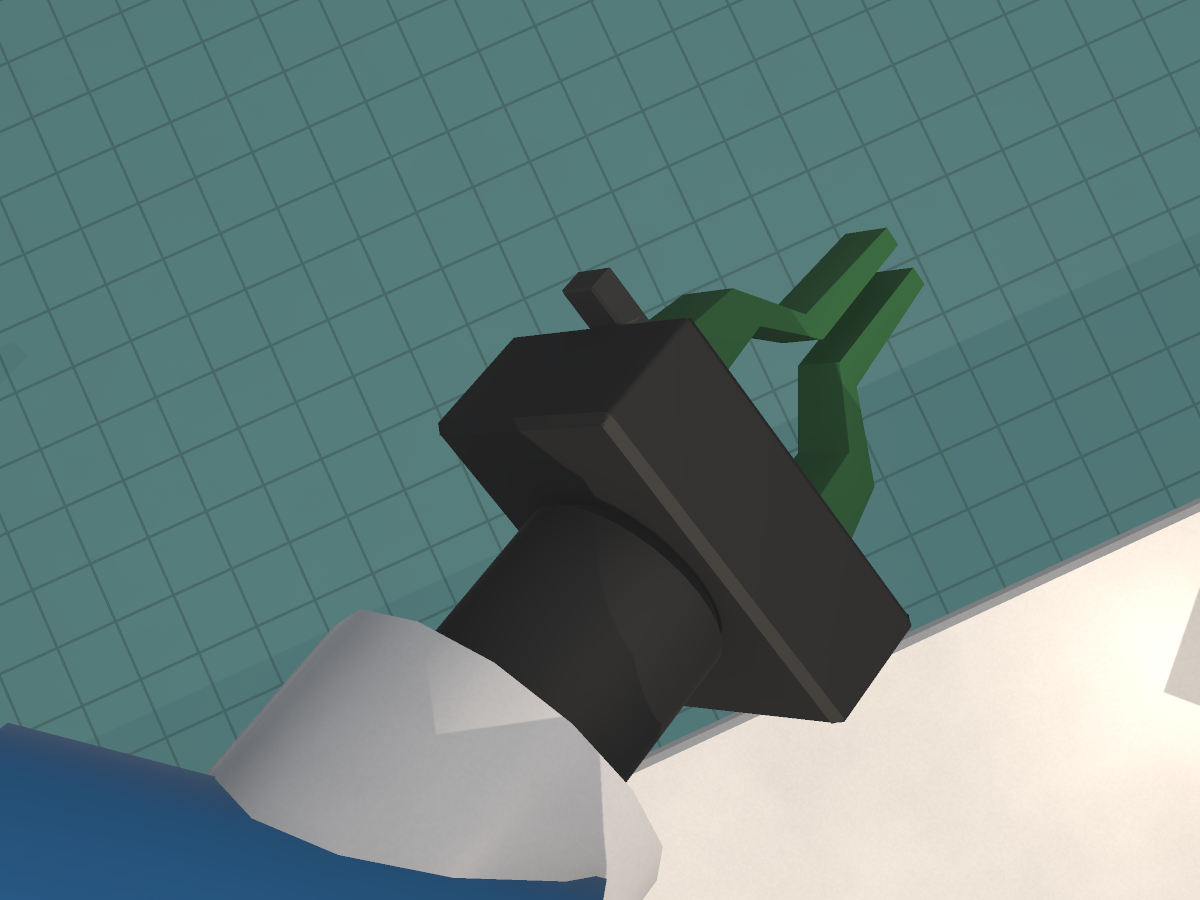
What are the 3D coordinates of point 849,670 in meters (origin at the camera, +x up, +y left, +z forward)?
(-0.039, -0.044, 0.389)

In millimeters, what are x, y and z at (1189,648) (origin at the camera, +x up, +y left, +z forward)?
(-52, -154, 570)

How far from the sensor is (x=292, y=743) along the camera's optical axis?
343mm

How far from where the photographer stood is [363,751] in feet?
1.108

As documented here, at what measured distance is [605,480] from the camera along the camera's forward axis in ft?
1.222

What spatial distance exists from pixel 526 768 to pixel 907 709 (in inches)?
9.75

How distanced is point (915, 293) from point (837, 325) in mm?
17

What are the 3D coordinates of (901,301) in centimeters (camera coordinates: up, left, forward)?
(2.9, -5.9, 42.7)

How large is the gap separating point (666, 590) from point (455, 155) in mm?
935

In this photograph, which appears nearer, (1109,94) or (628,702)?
(628,702)

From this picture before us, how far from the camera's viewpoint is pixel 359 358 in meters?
1.269

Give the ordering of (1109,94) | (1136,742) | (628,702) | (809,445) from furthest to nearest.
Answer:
(1109,94) → (1136,742) → (809,445) → (628,702)

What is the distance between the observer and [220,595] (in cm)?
125.6

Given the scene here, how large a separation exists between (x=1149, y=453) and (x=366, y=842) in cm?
100.2

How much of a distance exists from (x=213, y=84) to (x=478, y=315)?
0.209 m

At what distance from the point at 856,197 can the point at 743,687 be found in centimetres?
90.8

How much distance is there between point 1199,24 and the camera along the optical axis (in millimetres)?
1288

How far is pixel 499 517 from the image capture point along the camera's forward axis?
126.1 centimetres

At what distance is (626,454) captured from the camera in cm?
36.2

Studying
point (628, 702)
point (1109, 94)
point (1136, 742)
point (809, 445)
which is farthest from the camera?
point (1109, 94)

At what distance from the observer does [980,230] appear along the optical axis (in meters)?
1.276

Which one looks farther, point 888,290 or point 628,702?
point 888,290
